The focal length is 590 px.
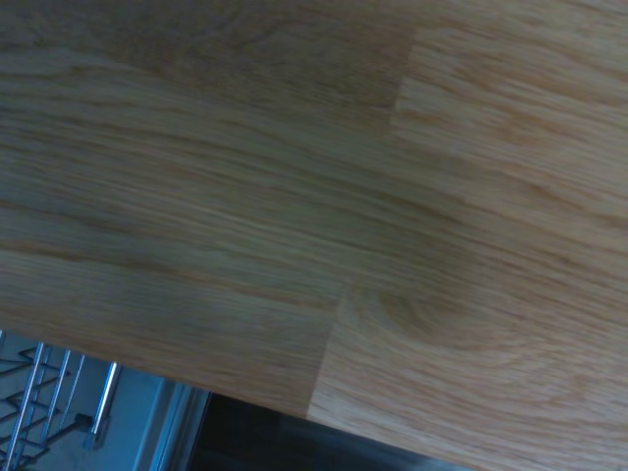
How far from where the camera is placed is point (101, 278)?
0.20 meters

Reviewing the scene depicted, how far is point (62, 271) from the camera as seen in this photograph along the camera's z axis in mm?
200

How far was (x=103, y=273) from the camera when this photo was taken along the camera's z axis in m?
0.20

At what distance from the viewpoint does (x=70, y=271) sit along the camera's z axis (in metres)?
0.20
